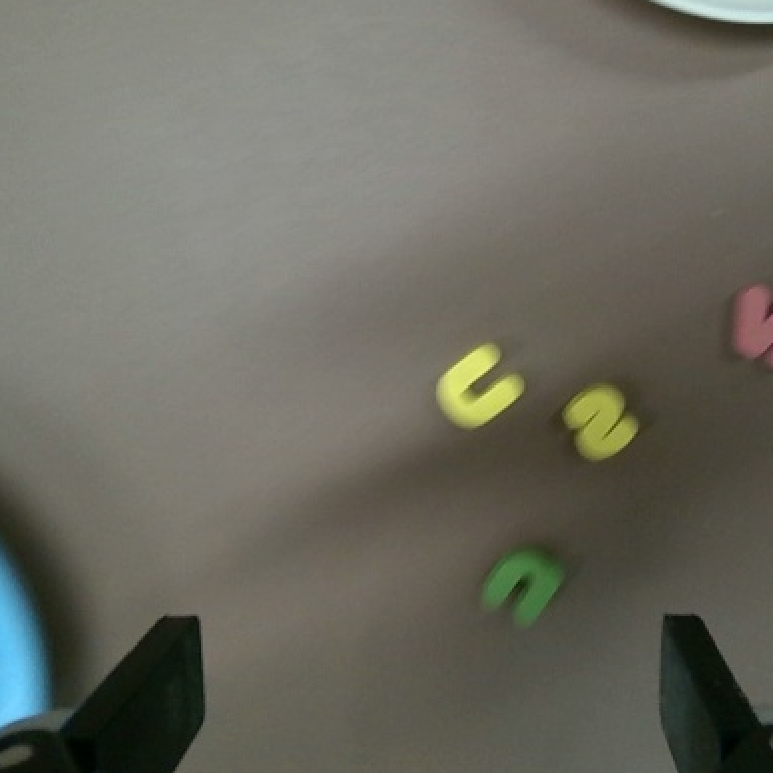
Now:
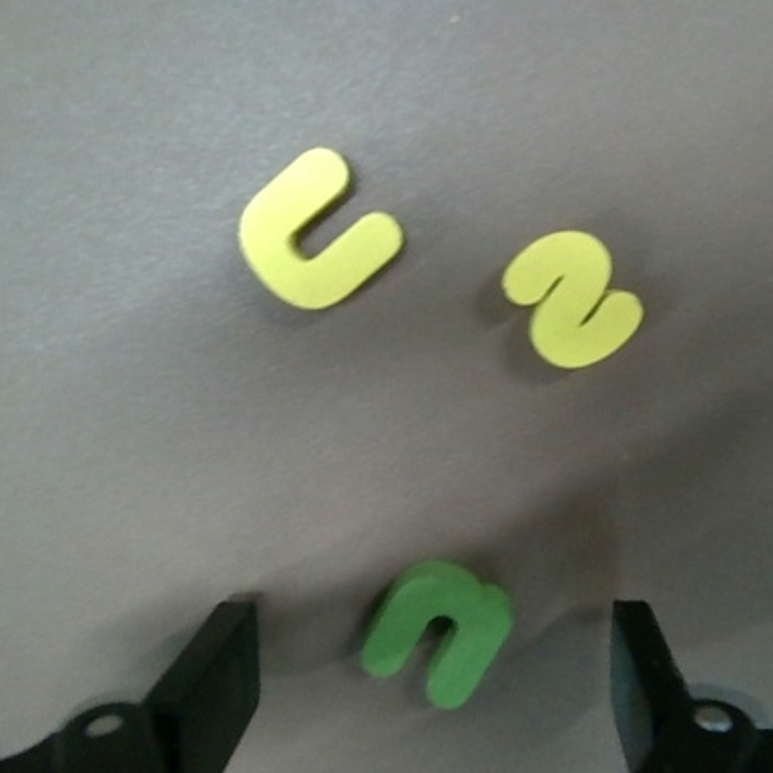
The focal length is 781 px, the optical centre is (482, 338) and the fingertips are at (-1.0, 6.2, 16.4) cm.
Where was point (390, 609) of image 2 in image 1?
[496, 576]
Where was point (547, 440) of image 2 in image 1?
[583, 492]
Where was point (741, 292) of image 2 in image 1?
[688, 418]
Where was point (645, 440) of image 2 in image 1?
[633, 493]
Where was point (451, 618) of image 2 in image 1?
[528, 579]
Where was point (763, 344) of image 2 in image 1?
[698, 445]
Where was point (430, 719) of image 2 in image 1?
[512, 633]
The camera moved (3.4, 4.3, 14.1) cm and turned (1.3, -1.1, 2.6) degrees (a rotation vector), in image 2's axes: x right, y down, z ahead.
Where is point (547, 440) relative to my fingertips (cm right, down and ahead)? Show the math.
In image 1: (583, 492)
Lens distortion: small
Without the rotation = (583, 492) rotated by (-1.3, 1.1, -2.6) degrees = (606, 506)
Parallax in y = 506 - 440 = 66 px
Pixels from centre = 506 - 338 = 168 px
Depth = (focal length * move down - pixels from centre * move ahead) / parallax = (781 * 4.3 - 168 * 14.1) / 66 = (3358.3 - 2368.8) / 66 = 989.5 / 66 = 15.0 cm
Right of the camera = (x - centre x) * depth / focal length = (547 - 482) * 15.0 / 781 = 1.2 cm
Down from the camera = (y - centre y) * depth / focal length = (440 - 338) * 15.0 / 781 = 2.0 cm
Offset = (right, down, depth) - fingertips = (1.2, 2.0, 15.0) - (-1.0, 6.2, 16.4) = (2.2, -4.2, -1.4) cm
If I closed now, would that point be between the fingertips? no
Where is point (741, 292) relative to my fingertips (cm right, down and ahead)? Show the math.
In image 1: (688, 418)
Lens distortion: small
Without the rotation = (688, 418) rotated by (-1.3, 1.1, -2.6) degrees = (709, 427)
Parallax in y = 427 - 292 = 135 px
Pixels from centre = 427 - 338 = 89 px
Depth = (focal length * move down - pixels from centre * move ahead) / parallax = (781 * 4.3 - 89 * 14.1) / 135 = (3358.3 - 1254.9) / 135 = 2103.4 / 135 = 15.6 cm
Right of the camera = (x - centre x) * depth / focal length = (741 - 482) * 15.6 / 781 = 5.2 cm
Down from the camera = (y - centre y) * depth / focal length = (292 - 338) * 15.6 / 781 = -0.9 cm
Offset = (right, down, depth) - fingertips = (5.2, -0.9, 15.6) - (-1.0, 6.2, 16.4) = (6.2, -7.1, -0.8) cm
If I closed now, would that point be between the fingertips? no
